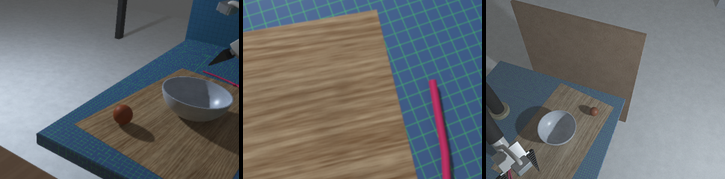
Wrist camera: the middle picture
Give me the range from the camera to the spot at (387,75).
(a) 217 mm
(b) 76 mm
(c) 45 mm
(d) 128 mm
a
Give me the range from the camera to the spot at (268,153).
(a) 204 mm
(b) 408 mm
a
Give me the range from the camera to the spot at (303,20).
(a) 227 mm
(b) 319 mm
a
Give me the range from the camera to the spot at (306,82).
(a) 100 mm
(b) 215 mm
b
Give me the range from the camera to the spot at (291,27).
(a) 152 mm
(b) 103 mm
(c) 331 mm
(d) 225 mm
d
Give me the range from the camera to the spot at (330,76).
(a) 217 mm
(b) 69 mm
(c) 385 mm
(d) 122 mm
a
